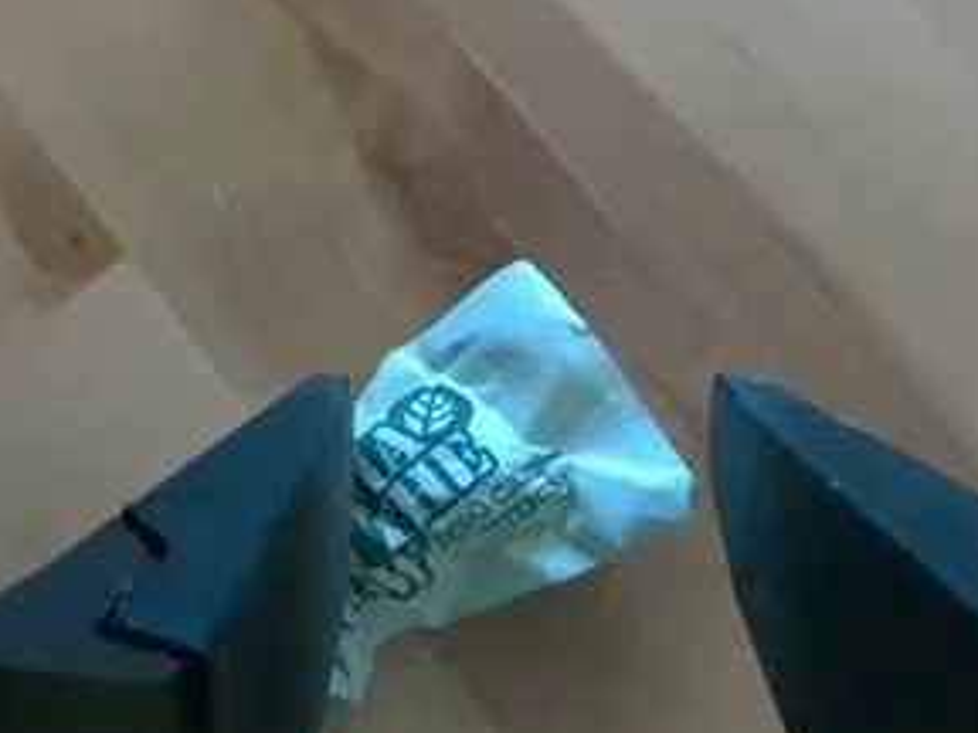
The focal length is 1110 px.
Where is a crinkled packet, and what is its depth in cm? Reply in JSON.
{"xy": [521, 473], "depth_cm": 10.8}
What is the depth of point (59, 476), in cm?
11.9
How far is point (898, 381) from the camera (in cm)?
11.9
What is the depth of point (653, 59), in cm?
12.6
